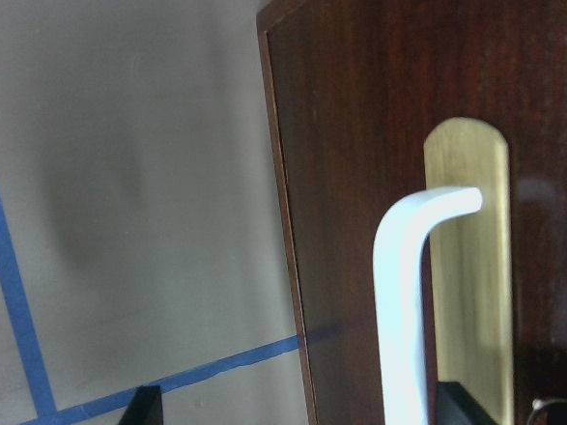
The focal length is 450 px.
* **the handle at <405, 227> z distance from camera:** 13 cm
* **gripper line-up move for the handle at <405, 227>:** right: 3 cm, up: 6 cm
